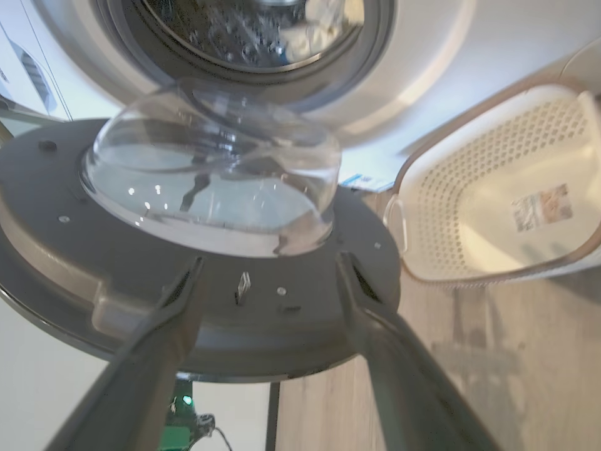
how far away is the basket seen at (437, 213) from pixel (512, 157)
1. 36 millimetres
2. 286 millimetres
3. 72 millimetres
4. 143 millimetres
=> 4
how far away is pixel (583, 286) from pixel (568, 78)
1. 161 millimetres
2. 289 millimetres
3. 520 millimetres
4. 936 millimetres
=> 2
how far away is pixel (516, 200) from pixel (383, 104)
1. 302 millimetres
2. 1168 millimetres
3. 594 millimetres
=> 1
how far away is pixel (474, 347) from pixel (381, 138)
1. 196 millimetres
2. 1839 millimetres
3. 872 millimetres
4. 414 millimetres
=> 4
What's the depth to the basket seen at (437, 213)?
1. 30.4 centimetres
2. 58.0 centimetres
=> 2
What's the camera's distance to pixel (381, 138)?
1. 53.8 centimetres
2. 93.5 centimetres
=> 1
